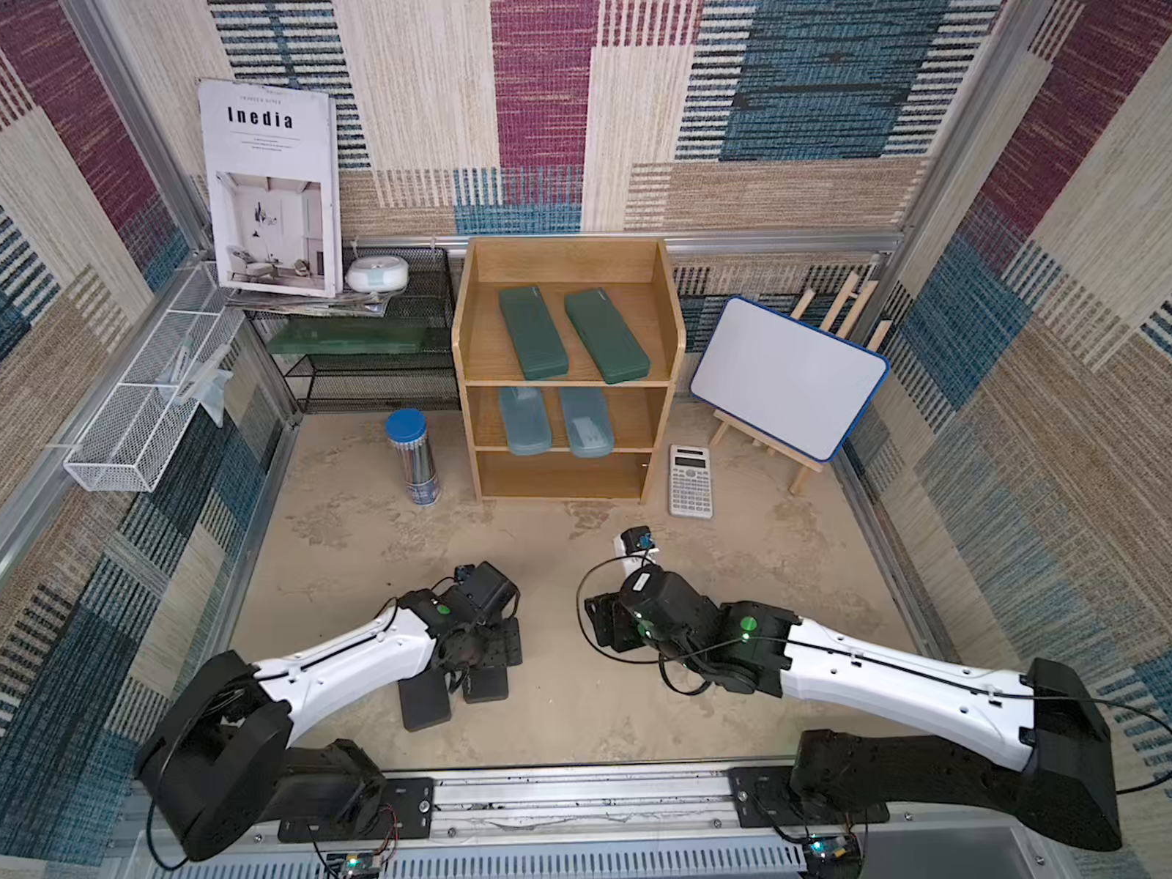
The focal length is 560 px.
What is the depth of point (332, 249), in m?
0.828
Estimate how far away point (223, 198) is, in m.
0.793
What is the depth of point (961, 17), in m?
0.737
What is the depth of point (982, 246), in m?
0.817
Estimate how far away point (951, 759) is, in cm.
52.2
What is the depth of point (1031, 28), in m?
0.723
